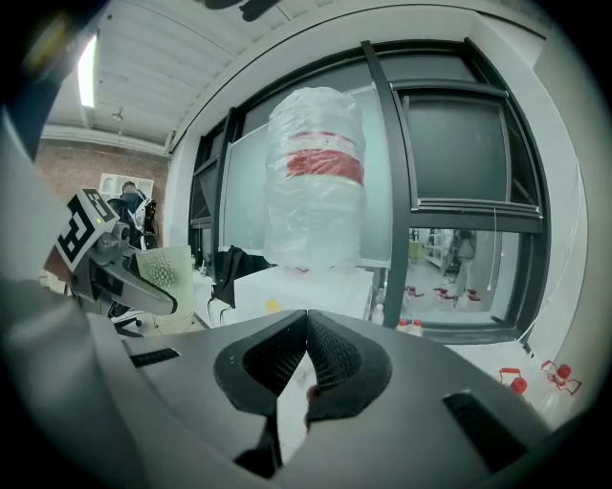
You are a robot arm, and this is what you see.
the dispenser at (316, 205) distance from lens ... 256 mm.
